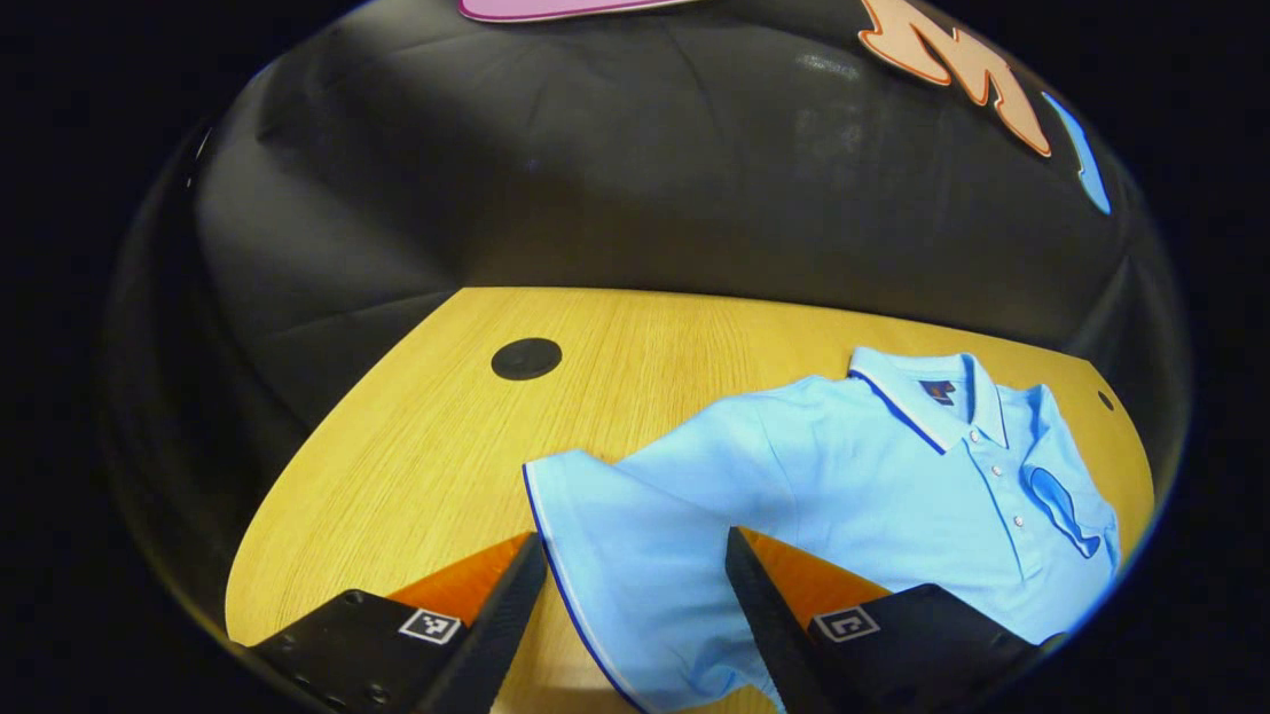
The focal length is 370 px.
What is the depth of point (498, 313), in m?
0.299
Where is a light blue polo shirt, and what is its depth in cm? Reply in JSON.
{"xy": [846, 478], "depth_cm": 16.2}
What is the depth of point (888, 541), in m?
0.128
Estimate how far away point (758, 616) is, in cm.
9.3
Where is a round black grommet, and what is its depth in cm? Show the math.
Pixel: (526, 359)
Edge pixels: (491, 369), (561, 349)
Size in the image = sqrt((561 - 491)^2 + (369 - 349)^2) = 73 px
Physical size ≈ 5.1 cm
Depth = focal length * physical size / size in the image = 370 * 5.1 / 73 = 25.8 cm
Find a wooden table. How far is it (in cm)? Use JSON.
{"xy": [422, 444], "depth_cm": 17.3}
